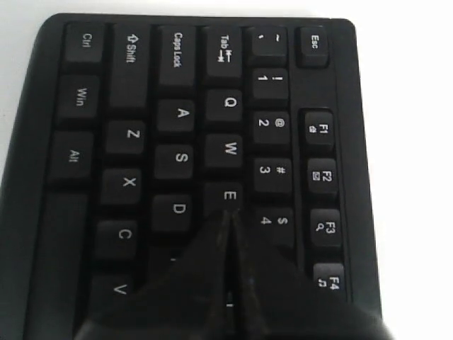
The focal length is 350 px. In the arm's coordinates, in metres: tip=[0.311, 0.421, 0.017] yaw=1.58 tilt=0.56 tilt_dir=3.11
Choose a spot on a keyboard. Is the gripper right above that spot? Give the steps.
Keyboard: pixel (158, 123)
Going straight down, the gripper lands at: (229, 252)
Gap right in the image ≈ -0.028 m
Gap up in the image ≈ 0.047 m
Image right, in the arm's axes = (cos(yaw), sin(yaw)) = (cos(1.58), sin(1.58)) = (-0.009, 1.000)
Image up, in the arm's axes = (-sin(yaw), cos(yaw)) = (-1.000, -0.009)
Move = gap right × image right + gap up × image up = -0.028 × (-0.009, 1.000) + 0.047 × (-1.000, -0.009) = (-0.047, -0.028) m
Target = tip + move = (0.311, 0.421) + (-0.047, -0.028) = (0.264, 0.393) m
Length of the move = √((-0.047)² + (-0.028)²) = 0.055 m
Lined up (within 0.02 m)? 0.055 ≥ 0.02, so no
